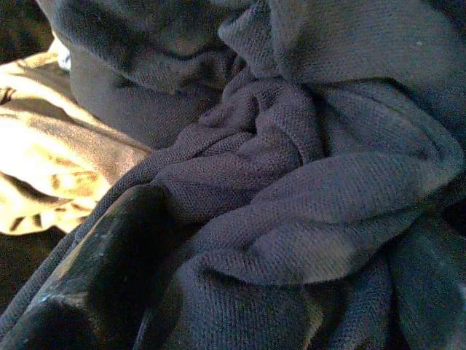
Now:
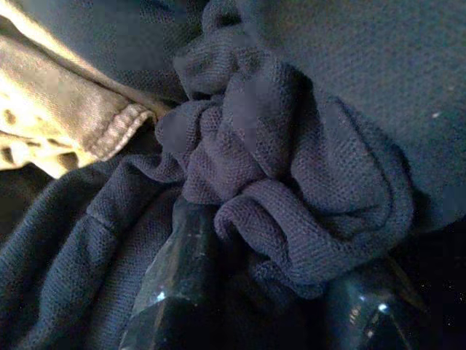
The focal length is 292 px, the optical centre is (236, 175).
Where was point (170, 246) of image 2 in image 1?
on the gripper
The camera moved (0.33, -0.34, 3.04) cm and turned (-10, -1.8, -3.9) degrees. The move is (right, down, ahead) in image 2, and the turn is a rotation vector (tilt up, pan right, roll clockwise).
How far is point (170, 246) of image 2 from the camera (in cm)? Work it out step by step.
Same point in image 1: it moves with the camera, so can't triangulate
Depth ≈ 6.5 cm
